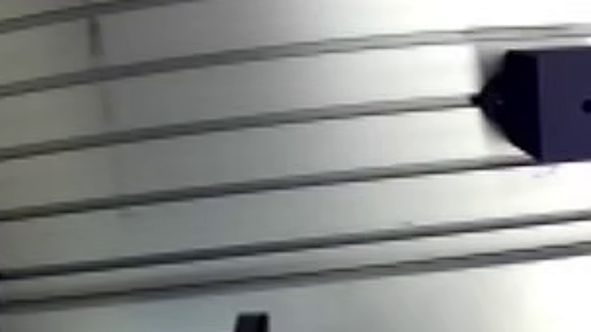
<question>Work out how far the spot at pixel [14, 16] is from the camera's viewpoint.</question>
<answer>The depth is 54.3 cm.</answer>
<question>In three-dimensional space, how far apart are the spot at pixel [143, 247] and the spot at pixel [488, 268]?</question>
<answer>approx 27.4 cm</answer>
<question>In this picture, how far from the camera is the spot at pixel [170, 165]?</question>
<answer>Its depth is about 56.9 cm.</answer>
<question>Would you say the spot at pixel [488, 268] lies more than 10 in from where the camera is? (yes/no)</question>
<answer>Yes</answer>
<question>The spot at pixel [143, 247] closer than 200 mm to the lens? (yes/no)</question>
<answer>No</answer>
